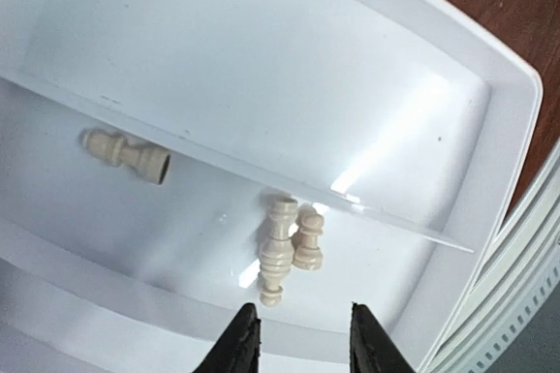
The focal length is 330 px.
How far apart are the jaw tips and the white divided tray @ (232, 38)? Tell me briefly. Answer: Something like 0.122 m.
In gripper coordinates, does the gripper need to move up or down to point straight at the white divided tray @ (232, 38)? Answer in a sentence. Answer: Move up.
